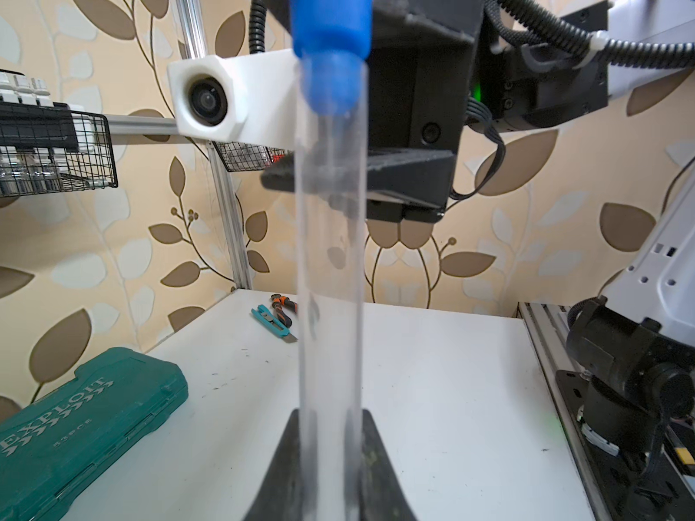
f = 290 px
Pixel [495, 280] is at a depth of 654 millimetres.
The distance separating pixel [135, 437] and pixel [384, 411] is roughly 337 millimetres.
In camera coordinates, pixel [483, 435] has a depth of 370 millimetres.
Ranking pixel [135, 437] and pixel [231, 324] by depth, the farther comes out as pixel [231, 324].
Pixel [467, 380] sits 453 millimetres from the camera.
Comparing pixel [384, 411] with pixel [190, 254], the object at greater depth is pixel [190, 254].
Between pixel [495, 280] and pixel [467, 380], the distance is 278 millimetres.
